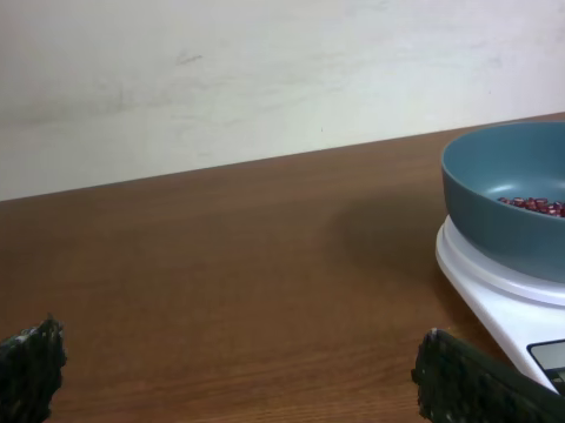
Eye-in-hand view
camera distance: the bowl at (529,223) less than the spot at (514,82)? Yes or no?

Yes

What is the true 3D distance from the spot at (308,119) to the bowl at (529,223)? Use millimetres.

396

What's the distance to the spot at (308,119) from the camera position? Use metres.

0.598

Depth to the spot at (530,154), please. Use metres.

0.366

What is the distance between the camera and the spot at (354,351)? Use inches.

11.4

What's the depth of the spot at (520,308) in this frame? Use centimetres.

28.3

